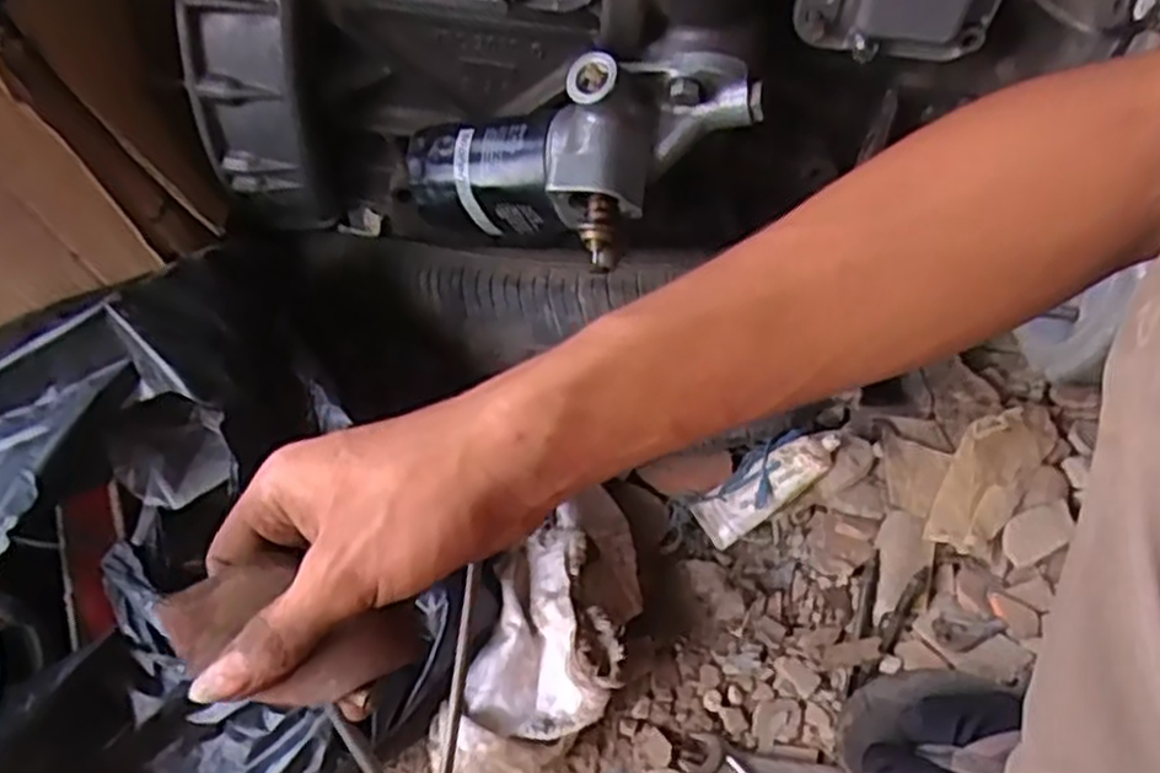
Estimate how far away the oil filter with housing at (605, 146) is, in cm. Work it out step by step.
Edges: (429, 220), (745, 65)
True span: about 21.7 cm
Span in pixels = sqrt((745 - 429)^2 + (220 - 65)^2) = 352 px
Focal length: about 880 px
Distance from the camera = focal length * true span / span in pixels = 880 * 21.7 / 352 = 54.2 cm
